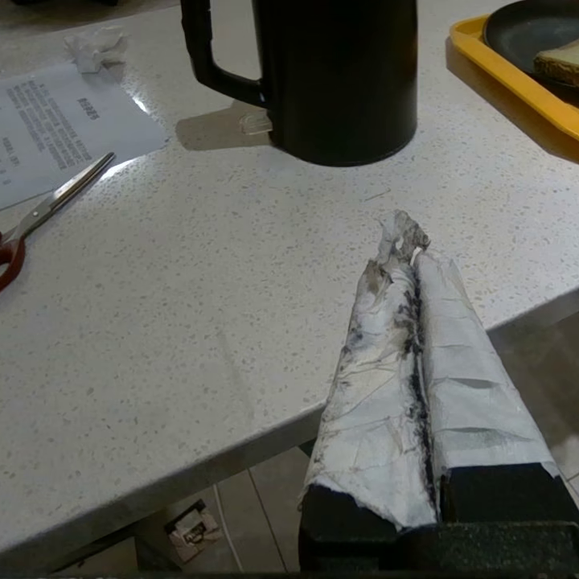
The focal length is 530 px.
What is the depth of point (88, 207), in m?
0.421
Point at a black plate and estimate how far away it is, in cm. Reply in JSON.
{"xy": [536, 25], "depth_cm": 58.6}
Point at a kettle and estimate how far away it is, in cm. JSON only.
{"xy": [332, 89], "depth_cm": 40.1}
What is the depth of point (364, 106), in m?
0.414
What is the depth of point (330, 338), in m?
0.337
